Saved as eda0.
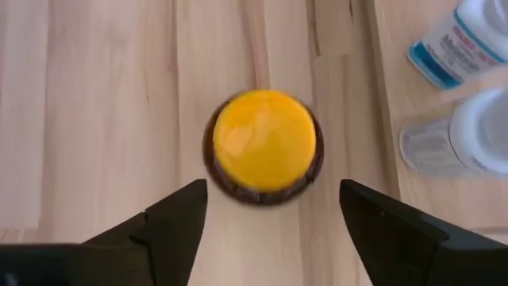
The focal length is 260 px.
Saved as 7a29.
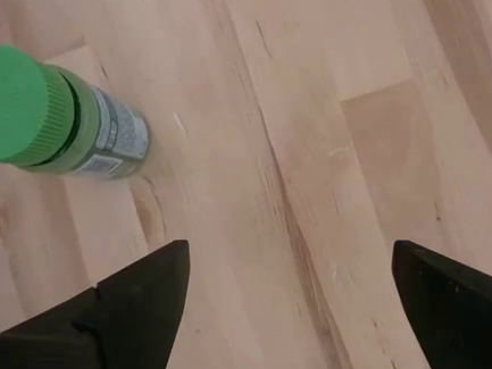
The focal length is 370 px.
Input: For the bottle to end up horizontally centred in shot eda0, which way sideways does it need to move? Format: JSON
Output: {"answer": "left"}
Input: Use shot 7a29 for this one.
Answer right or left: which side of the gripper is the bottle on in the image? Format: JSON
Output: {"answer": "left"}
